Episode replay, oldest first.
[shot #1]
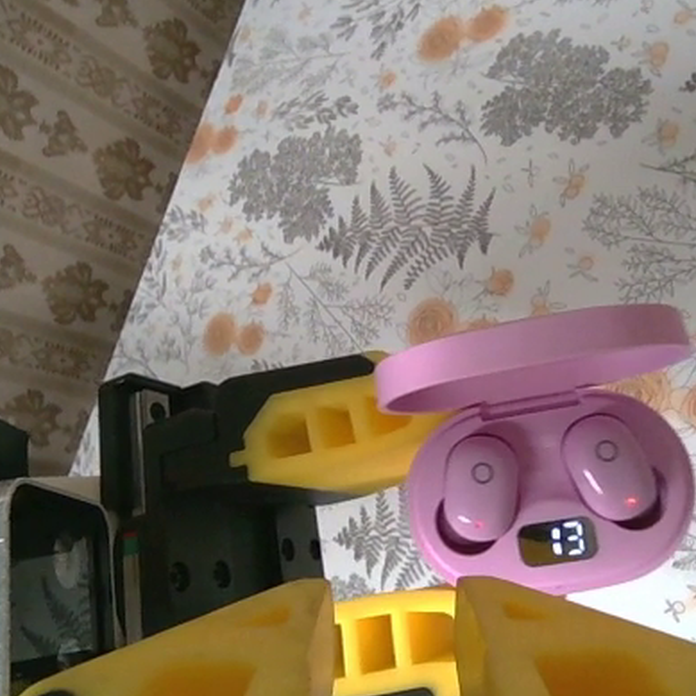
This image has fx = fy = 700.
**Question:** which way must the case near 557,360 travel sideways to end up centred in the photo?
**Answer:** Left.

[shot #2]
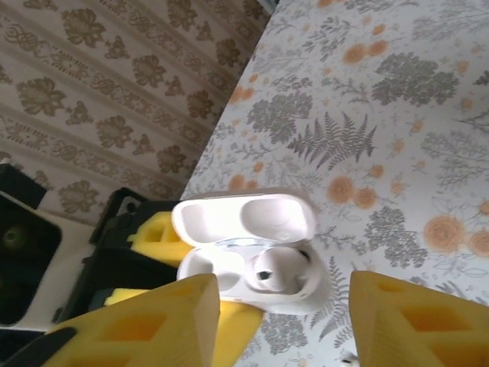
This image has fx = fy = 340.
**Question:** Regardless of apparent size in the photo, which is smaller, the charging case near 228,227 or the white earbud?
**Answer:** The white earbud.

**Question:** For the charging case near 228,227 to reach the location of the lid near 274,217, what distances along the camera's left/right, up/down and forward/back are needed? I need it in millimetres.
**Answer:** Right: 18 mm, up: 5 mm, back: 8 mm.

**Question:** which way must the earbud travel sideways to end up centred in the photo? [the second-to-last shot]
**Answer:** Left.

